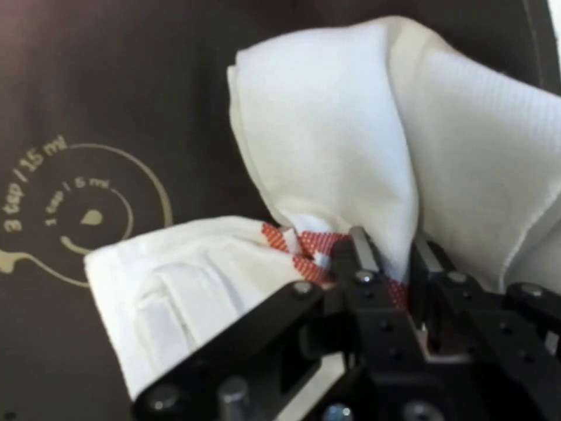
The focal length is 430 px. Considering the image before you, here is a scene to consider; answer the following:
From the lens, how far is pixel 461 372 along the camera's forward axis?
91 millimetres

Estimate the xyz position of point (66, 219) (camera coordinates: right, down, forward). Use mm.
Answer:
(-81, 3, 169)

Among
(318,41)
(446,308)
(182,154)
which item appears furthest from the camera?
(182,154)

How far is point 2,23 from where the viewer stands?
0.488 ft

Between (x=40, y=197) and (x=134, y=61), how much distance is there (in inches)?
2.45

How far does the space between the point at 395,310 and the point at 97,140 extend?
12.3 centimetres

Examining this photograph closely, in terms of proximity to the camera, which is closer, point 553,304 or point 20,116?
point 553,304

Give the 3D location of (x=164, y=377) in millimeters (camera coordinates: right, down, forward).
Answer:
(-24, 35, 91)

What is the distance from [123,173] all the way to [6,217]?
46 mm

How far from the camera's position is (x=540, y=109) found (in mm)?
127

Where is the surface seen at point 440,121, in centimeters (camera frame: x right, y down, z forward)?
(5.4, -3.0, 14.3)

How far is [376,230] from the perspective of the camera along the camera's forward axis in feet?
0.491

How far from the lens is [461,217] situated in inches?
5.91

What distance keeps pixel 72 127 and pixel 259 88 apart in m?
0.070

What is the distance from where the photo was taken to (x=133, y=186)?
168 mm

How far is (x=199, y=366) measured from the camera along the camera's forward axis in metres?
0.093

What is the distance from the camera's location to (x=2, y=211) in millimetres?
165

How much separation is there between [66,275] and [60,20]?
0.308ft

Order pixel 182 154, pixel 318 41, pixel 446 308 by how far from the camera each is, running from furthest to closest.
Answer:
1. pixel 182 154
2. pixel 318 41
3. pixel 446 308

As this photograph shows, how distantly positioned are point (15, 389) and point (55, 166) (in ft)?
0.318

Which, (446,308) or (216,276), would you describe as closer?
(446,308)

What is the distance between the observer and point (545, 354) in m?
0.087

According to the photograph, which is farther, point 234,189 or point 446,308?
point 234,189
